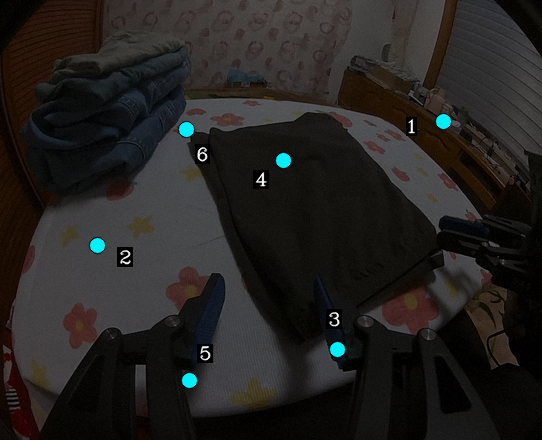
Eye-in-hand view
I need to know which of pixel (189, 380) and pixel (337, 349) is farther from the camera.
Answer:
pixel (189, 380)
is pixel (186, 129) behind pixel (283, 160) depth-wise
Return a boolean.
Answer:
true
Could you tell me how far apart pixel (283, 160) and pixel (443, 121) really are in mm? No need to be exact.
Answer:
1539
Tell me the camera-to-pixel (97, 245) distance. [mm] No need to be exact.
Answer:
139
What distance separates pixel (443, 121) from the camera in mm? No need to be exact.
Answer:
1053
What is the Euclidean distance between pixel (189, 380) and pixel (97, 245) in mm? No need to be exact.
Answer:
126
